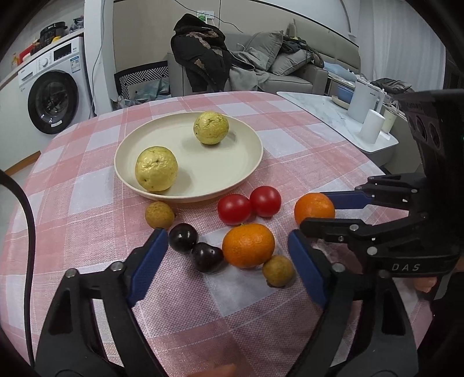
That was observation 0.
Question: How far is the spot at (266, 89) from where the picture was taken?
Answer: roughly 118.9 centimetres

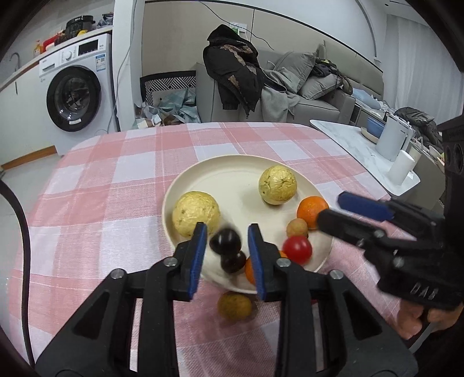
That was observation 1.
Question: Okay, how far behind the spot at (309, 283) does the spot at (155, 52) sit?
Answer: roughly 113.9 centimetres

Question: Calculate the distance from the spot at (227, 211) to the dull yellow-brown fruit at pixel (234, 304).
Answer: roughly 11.5 centimetres

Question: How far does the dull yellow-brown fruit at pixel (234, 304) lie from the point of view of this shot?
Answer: roughly 11.3 centimetres

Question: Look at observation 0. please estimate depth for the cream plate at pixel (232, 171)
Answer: roughly 22.4 centimetres

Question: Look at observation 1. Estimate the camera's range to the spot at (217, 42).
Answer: roughly 84.3 centimetres

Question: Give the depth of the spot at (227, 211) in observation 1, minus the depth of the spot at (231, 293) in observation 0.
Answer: 9.0 centimetres

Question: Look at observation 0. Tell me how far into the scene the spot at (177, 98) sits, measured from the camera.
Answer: roughly 43.4 centimetres

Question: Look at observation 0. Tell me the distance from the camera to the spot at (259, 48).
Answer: roughly 120.3 centimetres

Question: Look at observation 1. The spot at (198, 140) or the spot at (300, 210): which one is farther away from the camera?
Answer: the spot at (198, 140)

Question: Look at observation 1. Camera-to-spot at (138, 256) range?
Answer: roughly 15.7 centimetres

